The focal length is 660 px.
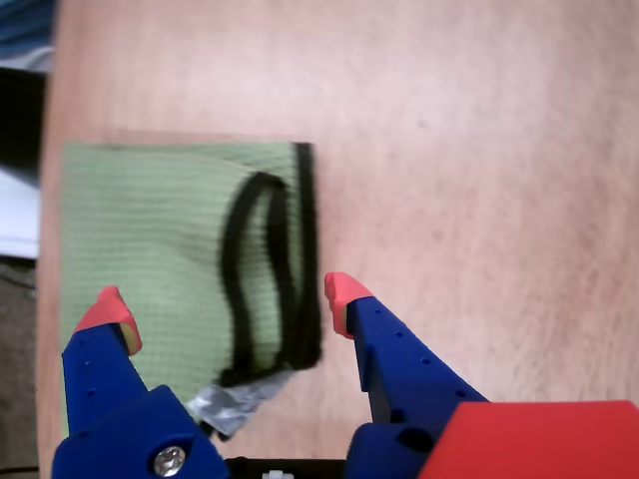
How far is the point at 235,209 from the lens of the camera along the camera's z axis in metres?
0.341

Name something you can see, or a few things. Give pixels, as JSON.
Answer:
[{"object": "bright metal screw", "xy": [167, 460]}]

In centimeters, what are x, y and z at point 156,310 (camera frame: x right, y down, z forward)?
(-9.6, 3.8, 33.5)

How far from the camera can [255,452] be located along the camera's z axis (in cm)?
36.4

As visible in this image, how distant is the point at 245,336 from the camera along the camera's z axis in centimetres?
34.7

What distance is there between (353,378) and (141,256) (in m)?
0.134

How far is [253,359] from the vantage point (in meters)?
0.348

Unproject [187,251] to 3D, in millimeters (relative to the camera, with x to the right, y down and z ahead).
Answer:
(-81, 8, 339)

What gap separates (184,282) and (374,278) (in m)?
0.104

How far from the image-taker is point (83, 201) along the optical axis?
1.103 feet

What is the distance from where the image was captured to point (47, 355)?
346 millimetres

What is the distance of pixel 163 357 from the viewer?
13.28 inches

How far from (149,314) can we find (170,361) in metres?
0.027

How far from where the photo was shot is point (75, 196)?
336 mm

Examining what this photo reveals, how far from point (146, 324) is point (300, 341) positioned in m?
0.081
